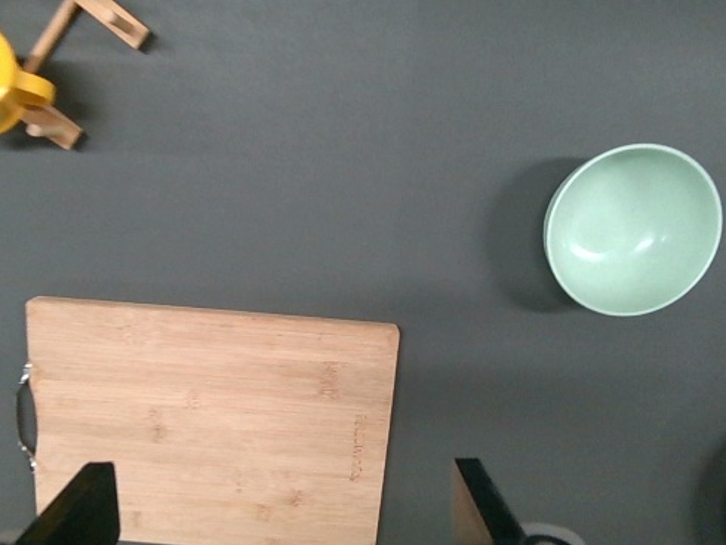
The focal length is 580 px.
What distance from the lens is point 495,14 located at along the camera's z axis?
47.2 centimetres

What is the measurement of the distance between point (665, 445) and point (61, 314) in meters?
0.575

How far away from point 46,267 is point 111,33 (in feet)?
0.689

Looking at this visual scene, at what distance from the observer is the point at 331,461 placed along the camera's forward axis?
21.05 inches

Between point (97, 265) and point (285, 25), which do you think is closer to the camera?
point (285, 25)

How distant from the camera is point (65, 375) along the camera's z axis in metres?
0.504

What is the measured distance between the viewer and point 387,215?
50.2 centimetres

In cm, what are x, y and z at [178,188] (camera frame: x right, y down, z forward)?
(-15.9, -7.2, 48.7)

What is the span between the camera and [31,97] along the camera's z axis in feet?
1.326

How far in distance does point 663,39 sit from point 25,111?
516 mm

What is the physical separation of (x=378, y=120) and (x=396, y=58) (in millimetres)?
51

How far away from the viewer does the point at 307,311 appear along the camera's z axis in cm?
51.6

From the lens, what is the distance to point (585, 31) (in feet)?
1.571

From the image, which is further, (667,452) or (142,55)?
(667,452)

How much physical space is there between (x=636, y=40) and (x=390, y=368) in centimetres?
33.9

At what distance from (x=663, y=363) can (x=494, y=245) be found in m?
0.197

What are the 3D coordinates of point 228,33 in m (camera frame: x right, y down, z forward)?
(-0.109, -0.195, 0.463)

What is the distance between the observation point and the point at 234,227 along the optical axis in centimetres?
49.6

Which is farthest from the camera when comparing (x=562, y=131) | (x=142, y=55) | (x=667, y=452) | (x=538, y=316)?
(x=667, y=452)

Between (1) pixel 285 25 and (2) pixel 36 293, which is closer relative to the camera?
(1) pixel 285 25

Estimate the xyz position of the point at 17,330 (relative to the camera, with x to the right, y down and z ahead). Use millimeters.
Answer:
(-319, 54, 505)

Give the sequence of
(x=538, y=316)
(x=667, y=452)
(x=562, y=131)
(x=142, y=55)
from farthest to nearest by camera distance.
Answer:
(x=667, y=452)
(x=538, y=316)
(x=562, y=131)
(x=142, y=55)

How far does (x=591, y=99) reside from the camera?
1.609ft
